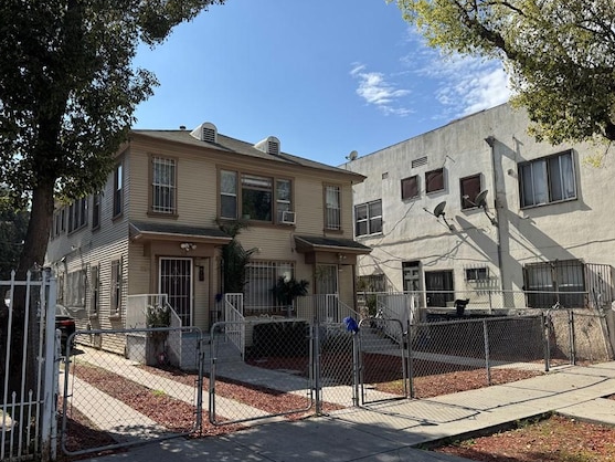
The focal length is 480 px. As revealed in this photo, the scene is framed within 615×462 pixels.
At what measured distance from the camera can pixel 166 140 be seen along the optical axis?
1393cm

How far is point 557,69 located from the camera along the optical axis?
821 centimetres

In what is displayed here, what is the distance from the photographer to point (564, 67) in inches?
320

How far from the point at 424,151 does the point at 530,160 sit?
479 centimetres

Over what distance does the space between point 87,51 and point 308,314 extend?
11568 mm

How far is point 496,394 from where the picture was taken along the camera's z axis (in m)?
8.52

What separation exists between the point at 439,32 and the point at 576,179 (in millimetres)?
8648

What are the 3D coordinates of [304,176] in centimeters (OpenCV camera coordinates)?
(-13, -193, 1710)

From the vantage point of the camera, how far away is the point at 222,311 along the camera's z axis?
13991 mm

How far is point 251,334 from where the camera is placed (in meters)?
14.3

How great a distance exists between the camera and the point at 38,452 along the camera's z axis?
192 inches

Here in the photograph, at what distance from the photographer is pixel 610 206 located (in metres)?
14.5

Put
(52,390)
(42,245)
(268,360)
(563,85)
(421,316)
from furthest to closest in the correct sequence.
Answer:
(421,316) → (268,360) → (563,85) → (42,245) → (52,390)

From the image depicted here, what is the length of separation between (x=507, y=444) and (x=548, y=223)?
39.3ft

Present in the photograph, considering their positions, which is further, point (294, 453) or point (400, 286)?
point (400, 286)

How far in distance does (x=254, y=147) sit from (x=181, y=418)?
40.7 feet

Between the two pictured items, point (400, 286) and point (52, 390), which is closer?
point (52, 390)

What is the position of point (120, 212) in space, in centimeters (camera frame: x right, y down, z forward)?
(-550, -53, 1404)

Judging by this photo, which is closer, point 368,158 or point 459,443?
point 459,443

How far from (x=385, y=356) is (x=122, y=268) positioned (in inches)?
314

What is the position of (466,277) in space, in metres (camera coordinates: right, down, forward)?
(6.04, 1.79, 18.50)

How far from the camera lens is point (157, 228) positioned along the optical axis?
13.3 m

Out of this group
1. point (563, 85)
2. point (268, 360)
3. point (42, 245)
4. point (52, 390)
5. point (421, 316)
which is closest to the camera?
point (52, 390)
